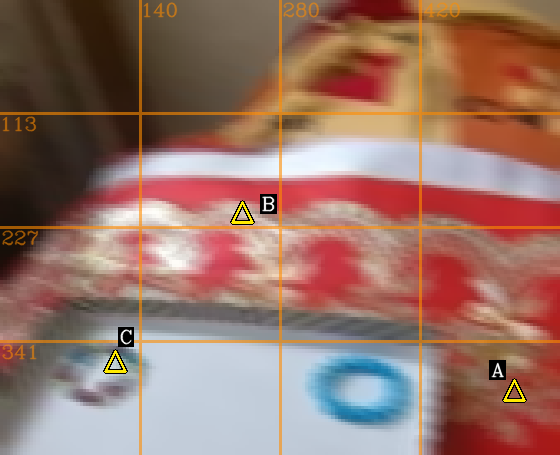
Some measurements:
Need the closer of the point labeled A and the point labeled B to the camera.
the point labeled A

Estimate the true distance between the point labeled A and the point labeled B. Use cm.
31.5 cm

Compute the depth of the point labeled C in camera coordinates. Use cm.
41.6 cm

